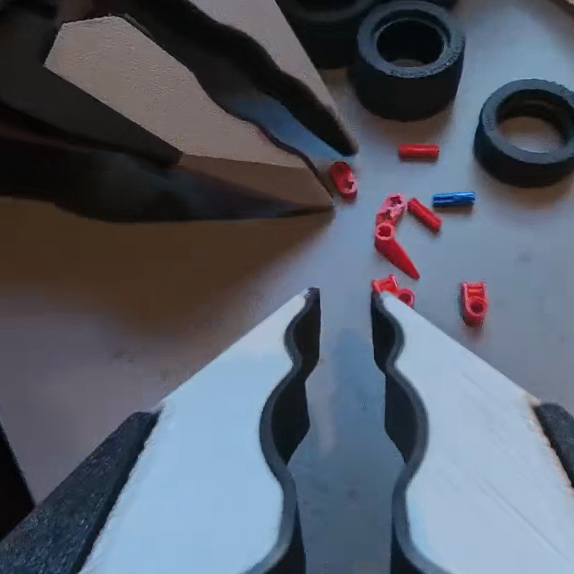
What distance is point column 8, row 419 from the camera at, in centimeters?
Looks like 19.9 centimeters.

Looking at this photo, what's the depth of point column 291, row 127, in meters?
0.244 meters.

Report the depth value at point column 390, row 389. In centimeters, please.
Roughly 10.2 centimeters from the viewpoint.

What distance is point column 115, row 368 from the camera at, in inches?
8.0 inches from the camera.

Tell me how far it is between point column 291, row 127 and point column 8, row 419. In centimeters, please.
I get 15.1 centimeters.

